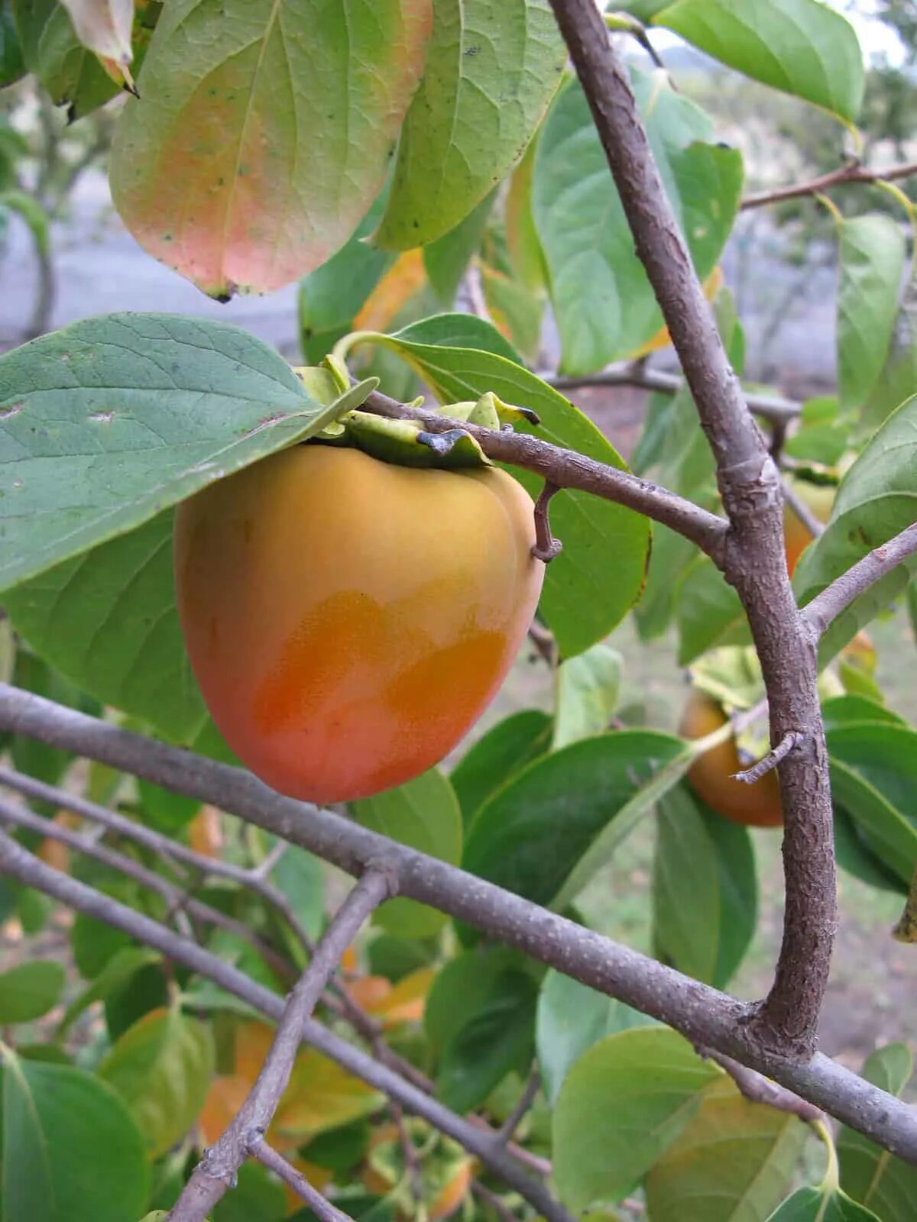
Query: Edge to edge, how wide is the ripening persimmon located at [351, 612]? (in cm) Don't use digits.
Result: seven centimetres
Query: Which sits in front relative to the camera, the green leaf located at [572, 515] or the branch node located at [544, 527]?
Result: the branch node
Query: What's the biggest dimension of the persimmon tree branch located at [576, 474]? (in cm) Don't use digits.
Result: seven centimetres
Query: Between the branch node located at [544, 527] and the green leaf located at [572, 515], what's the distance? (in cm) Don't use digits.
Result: six centimetres
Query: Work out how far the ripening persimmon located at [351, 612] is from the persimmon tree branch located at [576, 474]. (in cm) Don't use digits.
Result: five centimetres
